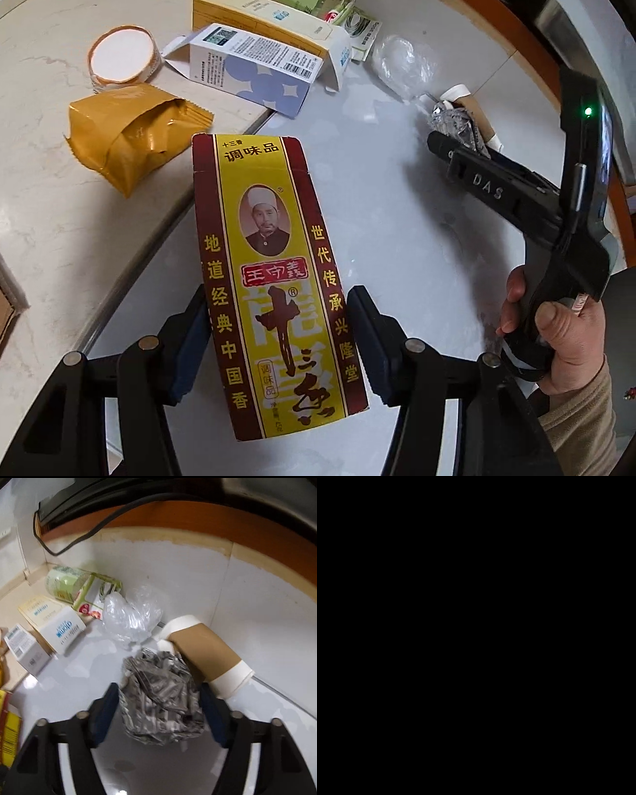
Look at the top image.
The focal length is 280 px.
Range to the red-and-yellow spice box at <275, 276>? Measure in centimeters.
About 10.9 centimeters.
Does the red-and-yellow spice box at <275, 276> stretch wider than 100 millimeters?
Nope.
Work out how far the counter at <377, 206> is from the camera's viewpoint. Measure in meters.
About 0.173 meters.
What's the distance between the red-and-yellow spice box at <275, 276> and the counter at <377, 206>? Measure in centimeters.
About 9.8 centimeters.
